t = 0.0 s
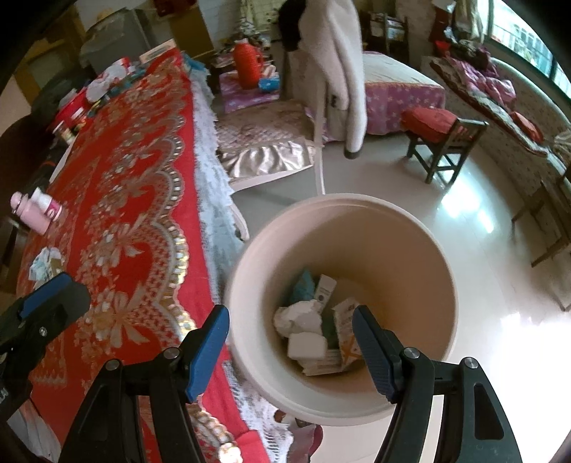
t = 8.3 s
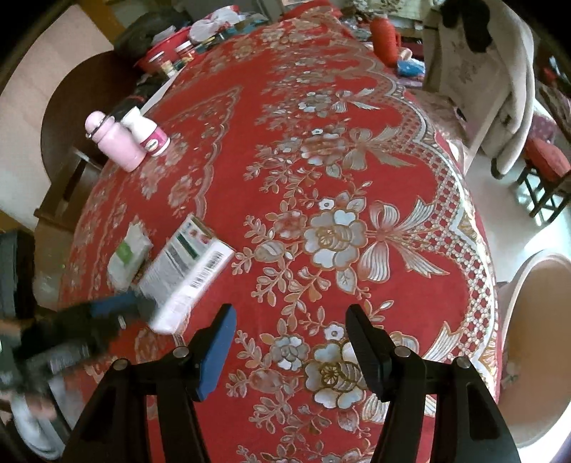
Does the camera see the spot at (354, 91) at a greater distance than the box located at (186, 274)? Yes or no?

yes

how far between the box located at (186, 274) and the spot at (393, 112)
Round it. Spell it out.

twenty-eight centimetres

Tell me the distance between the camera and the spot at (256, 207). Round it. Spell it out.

twenty centimetres

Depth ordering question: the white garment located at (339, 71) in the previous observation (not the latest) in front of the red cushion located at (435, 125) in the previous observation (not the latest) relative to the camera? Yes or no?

yes

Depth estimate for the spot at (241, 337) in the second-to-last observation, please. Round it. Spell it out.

twenty-two centimetres

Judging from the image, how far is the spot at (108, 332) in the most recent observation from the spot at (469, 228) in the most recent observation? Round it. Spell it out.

twenty-nine centimetres

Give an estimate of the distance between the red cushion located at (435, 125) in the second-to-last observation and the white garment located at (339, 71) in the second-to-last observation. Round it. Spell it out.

seventy-nine centimetres

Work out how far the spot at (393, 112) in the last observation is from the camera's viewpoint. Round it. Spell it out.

twenty centimetres

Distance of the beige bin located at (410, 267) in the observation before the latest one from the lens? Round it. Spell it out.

twenty-seven centimetres

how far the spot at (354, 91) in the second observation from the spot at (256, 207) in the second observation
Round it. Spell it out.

twenty-three centimetres

